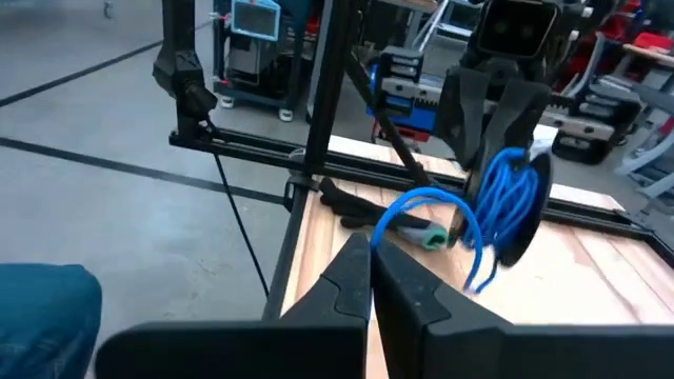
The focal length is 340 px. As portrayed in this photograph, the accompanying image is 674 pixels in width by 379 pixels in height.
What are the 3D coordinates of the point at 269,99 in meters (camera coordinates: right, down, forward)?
(-0.507, -0.669, 2.481)

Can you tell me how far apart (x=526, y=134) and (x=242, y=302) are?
4.001 feet

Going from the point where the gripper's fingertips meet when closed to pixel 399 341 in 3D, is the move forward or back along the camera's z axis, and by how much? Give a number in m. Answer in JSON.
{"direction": "back", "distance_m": 0.036}

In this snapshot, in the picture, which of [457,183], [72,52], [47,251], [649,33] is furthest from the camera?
[649,33]

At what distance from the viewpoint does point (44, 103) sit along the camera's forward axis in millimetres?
2053

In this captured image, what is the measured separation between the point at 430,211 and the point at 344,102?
2.469 meters

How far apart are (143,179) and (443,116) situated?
1.775 metres

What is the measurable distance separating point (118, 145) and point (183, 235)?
31.93 inches

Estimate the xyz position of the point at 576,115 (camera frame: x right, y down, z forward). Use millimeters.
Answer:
(168, -54, 238)

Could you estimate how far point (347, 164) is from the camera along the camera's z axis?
27.62 inches

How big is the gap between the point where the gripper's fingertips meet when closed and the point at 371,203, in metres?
0.465

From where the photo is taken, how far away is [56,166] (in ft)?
5.340

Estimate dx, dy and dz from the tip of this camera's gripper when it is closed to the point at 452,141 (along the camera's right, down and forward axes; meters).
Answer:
(0.065, -0.052, 0.118)

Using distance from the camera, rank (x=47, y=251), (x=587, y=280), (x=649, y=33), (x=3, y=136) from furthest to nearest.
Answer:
(x=649, y=33), (x=3, y=136), (x=47, y=251), (x=587, y=280)

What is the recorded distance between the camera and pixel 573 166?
2.995 meters

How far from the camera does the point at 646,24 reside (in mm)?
3481

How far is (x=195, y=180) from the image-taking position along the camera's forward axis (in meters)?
1.754

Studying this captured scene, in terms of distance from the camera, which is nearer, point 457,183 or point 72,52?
point 457,183

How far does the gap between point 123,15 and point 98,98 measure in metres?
2.220

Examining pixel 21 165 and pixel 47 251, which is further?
pixel 21 165

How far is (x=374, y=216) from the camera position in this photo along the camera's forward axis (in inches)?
21.90

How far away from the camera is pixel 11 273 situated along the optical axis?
527 millimetres

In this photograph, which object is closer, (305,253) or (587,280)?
(305,253)

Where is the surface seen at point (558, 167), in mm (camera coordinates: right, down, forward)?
(1896, -201, 2912)

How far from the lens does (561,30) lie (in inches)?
8.98

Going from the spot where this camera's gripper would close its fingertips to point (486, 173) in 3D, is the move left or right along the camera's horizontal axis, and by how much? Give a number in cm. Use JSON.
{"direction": "right", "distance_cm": 6.3}

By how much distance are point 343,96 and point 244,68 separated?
97.6cm
